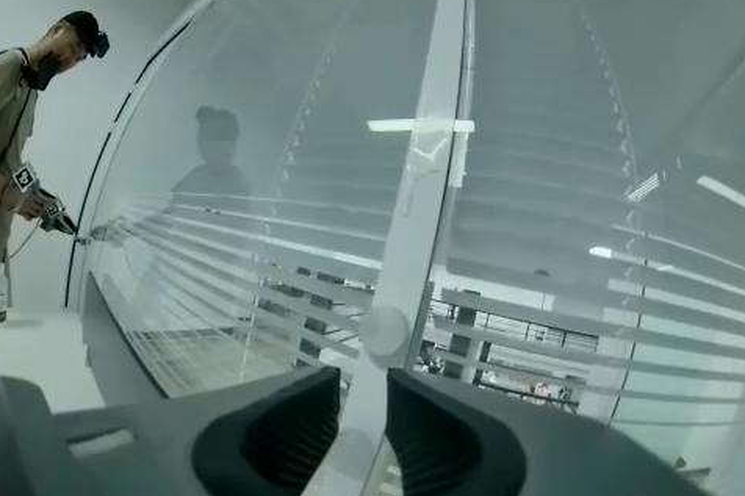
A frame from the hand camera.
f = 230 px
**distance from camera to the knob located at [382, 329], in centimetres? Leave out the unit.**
15

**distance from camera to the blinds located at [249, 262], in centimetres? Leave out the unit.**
25

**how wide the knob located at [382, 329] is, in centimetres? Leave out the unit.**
3

